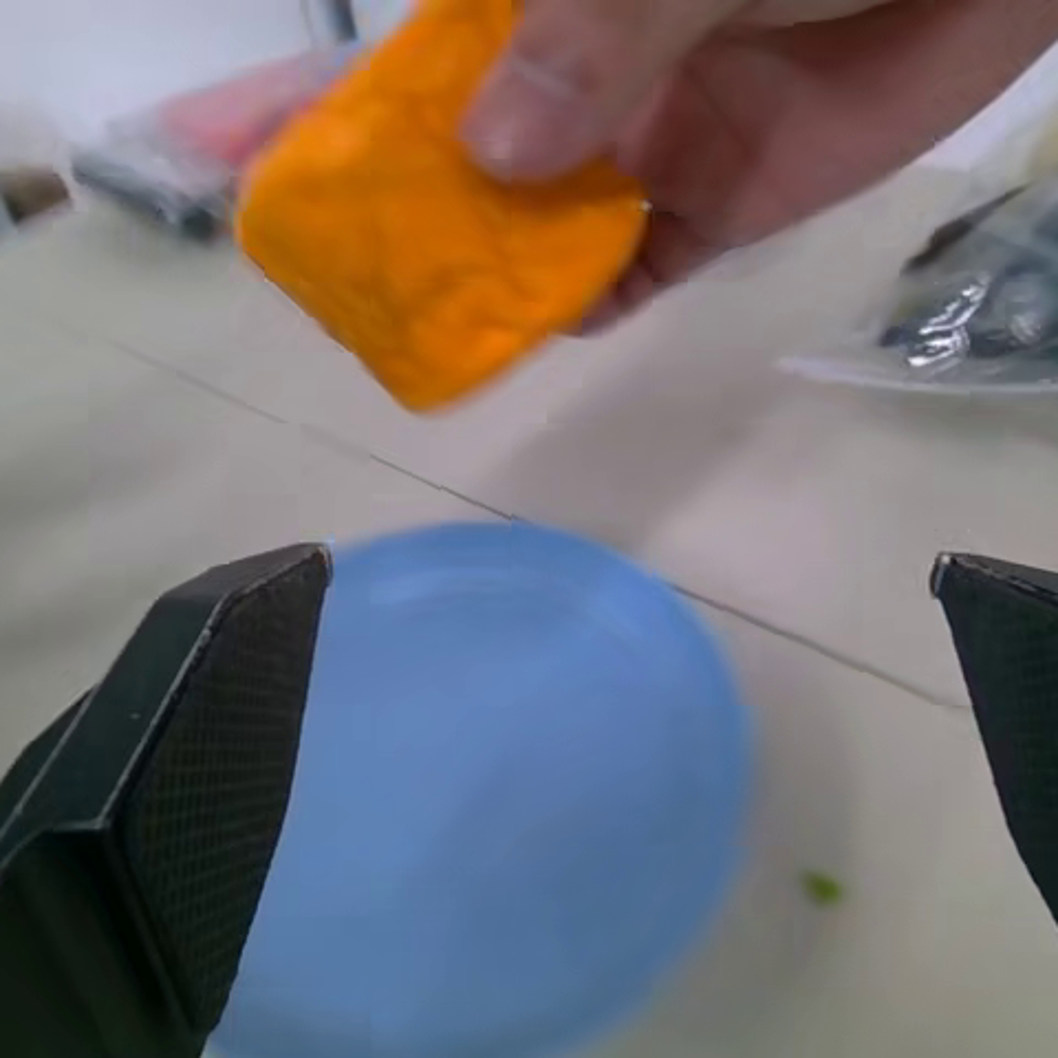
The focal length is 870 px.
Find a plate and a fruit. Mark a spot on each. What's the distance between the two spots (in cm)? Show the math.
Plate: at (488, 792), depth: about 29.2 cm
Fruit: at (437, 219), depth: about 14.9 cm
Offset in the image plane: about 14.2 cm
Depth offset = 29.2 - 14.9 = 14.3 cm
Straight-line distance = sqrt(offset in the image plane^2 + depth offset^2) = sqrt(14.2^2 + 14.3^2) = 20.2 cm
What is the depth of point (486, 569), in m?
0.35
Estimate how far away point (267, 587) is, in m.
0.08
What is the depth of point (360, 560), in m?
0.36
